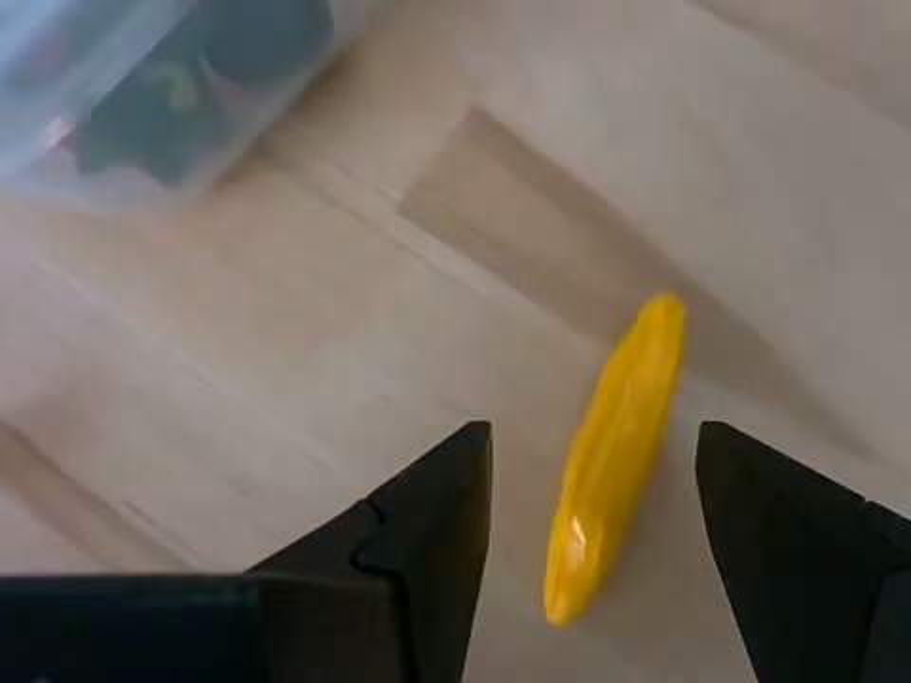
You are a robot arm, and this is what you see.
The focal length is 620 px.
whats closer to the camera the box or the orange-yellow stick
Answer:
box
How long is the orange-yellow stick in reality (centimetres)? Roughly is fine. Number only.
Answer:
7
Distance between the box @ (54, 76) and the orange-yellow stick @ (615, 456) please
[centimetres] Roughly is fine. Number only.
Answer:
10
